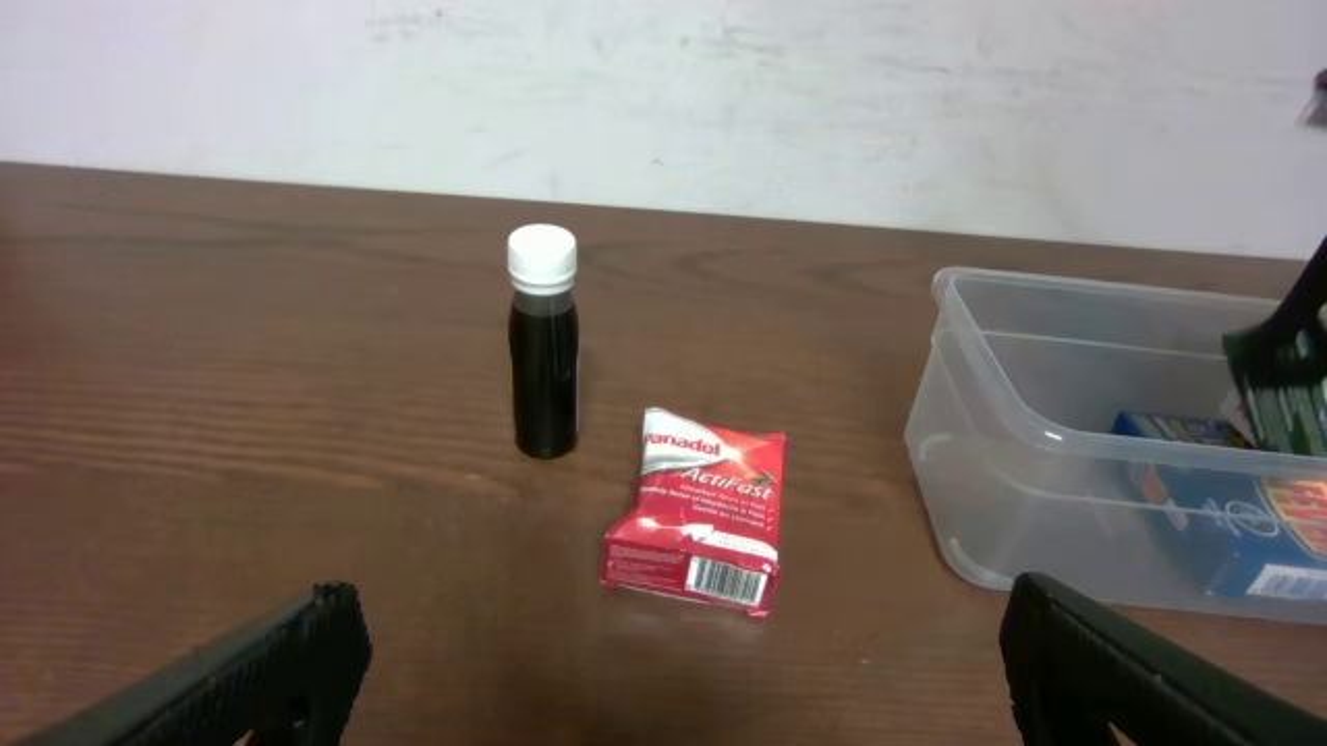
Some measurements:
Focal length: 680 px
Name the wider object in real life: the white cap located at (542, 245) or the red Panadol packet.
red Panadol packet
For reaching the red Panadol packet, does the container located at (1062, 351) go up or down in the picture?
down
From the viewpoint of the camera, is the container located at (1062, 351) to the right or left of the white cap located at (542, 245)?
right
To get to the container located at (1062, 351) in this view, which way must the red Panadol packet slide, left or right?
right
To get the red Panadol packet to the white cap located at (542, 245), which way does it have to go in the frame: down or up?
up
